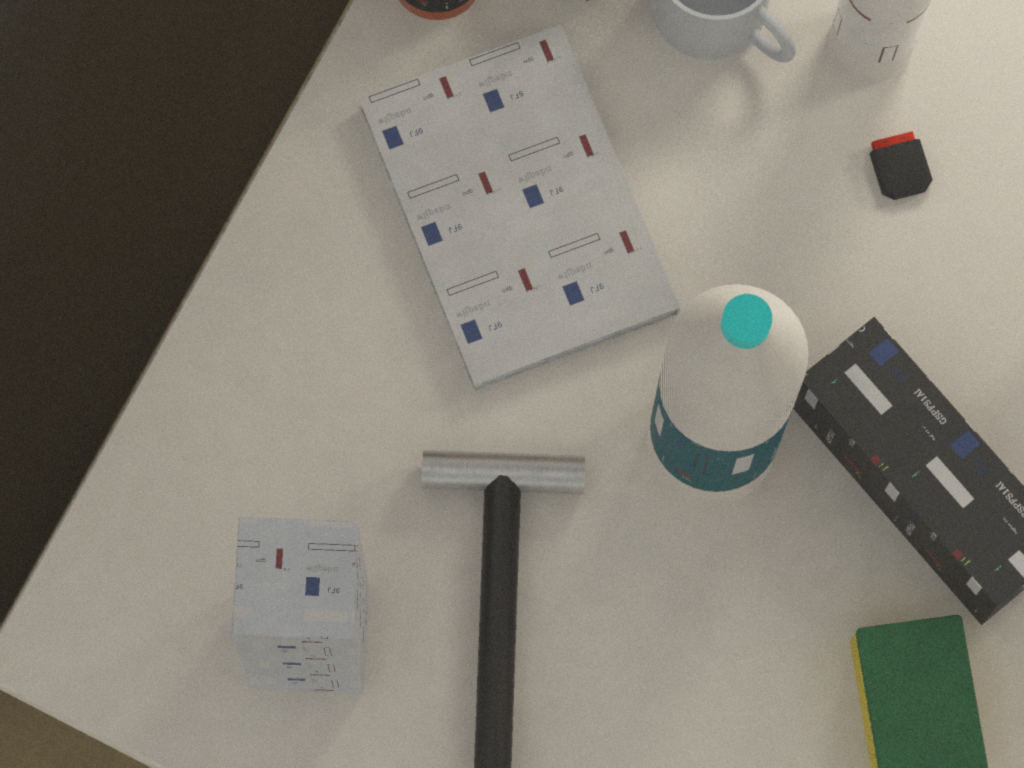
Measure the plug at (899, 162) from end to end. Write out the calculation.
Real size ≈ 4.5 cm
Opposite edges: (891, 136), (909, 195)
Size in pixels = √((909 − 891)² + (195 − 136)²) = 62 px
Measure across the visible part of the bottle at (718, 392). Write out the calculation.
Real size ≈ 8.5 cm
Opposite edges: (659, 376), (790, 412)
Size in pixels = √((790 − 659)² + (412 − 376)²) = 136 px
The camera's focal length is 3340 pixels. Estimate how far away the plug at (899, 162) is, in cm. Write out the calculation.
Depth = focal length × real size / size in pixels = 3340 × 4.5 / 62 = 242.4 cm
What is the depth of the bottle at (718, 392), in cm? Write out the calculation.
Depth = focal length × real size / size in pixels = 3340 × 8.5 / 136 = 208.8 cm
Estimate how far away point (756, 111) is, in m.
2.35
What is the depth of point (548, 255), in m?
2.31
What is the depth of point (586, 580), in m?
2.26
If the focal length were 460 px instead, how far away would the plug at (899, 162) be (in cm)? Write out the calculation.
Depth = focal length × real size / size in pixels = 460 × 4.5 / 62 = 33.4 cm
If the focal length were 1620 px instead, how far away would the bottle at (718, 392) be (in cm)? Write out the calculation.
Depth = focal length × real size / size in pixels = 1620 × 8.5 / 136 = 101.2 cm
